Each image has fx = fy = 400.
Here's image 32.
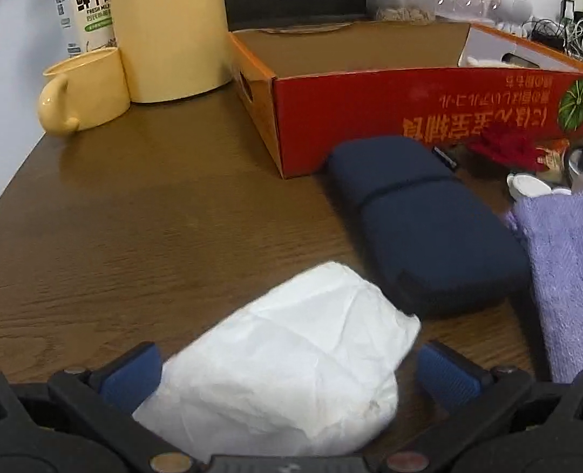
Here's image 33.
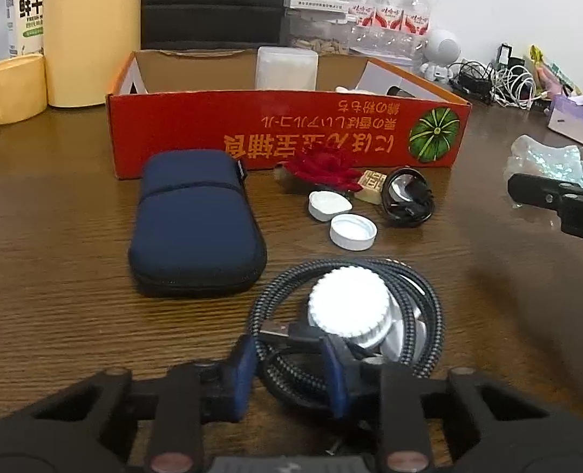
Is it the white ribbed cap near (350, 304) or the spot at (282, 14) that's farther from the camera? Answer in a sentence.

Of the white ribbed cap near (350, 304) and the spot at (282, 14), the one sitting further away is the spot at (282, 14).

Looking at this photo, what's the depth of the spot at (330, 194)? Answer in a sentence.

The spot at (330, 194) lies at roughly 28.3 cm from the camera.

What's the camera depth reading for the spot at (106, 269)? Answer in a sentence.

Seen from the camera, the spot at (106, 269) lies at a depth of 21.4 cm.

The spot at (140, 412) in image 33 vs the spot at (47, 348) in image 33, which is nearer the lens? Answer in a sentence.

In the comparison between the spot at (140, 412) in image 33 and the spot at (47, 348) in image 33, the closer to the camera is the spot at (140, 412) in image 33.

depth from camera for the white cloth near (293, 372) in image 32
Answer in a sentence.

The distance from the camera to the white cloth near (293, 372) in image 32 comes out to 14.3 cm.

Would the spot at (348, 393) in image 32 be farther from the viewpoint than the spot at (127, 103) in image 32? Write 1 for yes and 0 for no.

0

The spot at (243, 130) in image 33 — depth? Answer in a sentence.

The estimated depth of the spot at (243, 130) in image 33 from the camera is 30.4 cm.

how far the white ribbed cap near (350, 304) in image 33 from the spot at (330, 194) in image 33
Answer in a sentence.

The direct distance between the white ribbed cap near (350, 304) in image 33 and the spot at (330, 194) in image 33 works out to 12.5 cm.

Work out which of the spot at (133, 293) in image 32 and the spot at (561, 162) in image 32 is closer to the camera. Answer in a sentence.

Between the spot at (561, 162) in image 32 and the spot at (133, 293) in image 32, the nearer to the camera turns out to be the spot at (133, 293) in image 32.

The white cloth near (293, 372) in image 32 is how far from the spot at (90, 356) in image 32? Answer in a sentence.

The real-world distance between the spot at (90, 356) in image 32 and the white cloth near (293, 372) in image 32 is approximately 9.7 cm.

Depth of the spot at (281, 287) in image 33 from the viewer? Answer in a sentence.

The spot at (281, 287) in image 33 sits 19.3 cm from the camera.

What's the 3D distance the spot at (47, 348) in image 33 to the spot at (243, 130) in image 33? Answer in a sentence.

Measured point to point, the spot at (47, 348) in image 33 and the spot at (243, 130) in image 33 are 21.2 cm apart.

